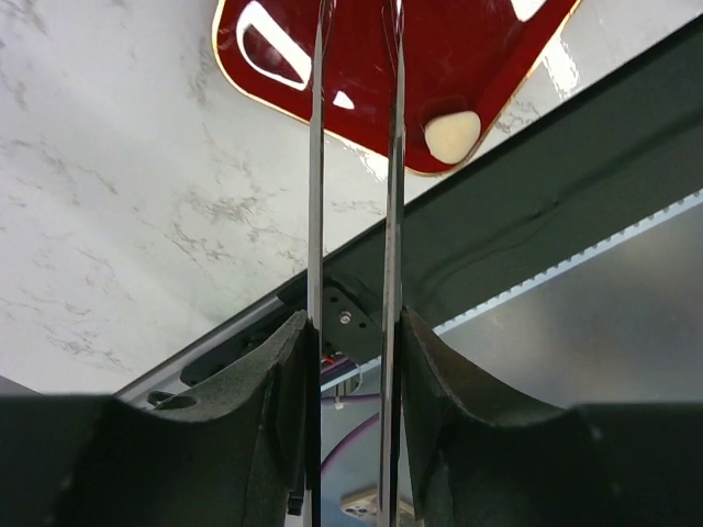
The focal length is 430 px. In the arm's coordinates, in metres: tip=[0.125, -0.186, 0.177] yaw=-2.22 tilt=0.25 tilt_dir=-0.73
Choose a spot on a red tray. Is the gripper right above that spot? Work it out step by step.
Red tray: at (472, 54)
Going straight down, the gripper lands at: (350, 142)
Error right in the image: about 0.074 m
Error up in the image: about 0.055 m
Image right, in the arm's axes = (cos(yaw), sin(yaw)) = (cos(-2.22), sin(-2.22)) = (-0.605, -0.797)
Image up, in the arm's axes = (-sin(yaw), cos(yaw)) = (0.797, -0.605)
Move = error right * image right + error up * image up = 0.074 * (-0.605, -0.797) + 0.055 * (0.797, -0.605) = (-0.001, -0.092) m
Target = tip + move = (0.125, -0.186) + (-0.001, -0.092) = (0.124, -0.278) m
Distance to move = sqrt((-0.001)^2 + (-0.092)^2) = 0.092 m
Lined up (within 0.02 m)? 0.092 >= 0.02, so no
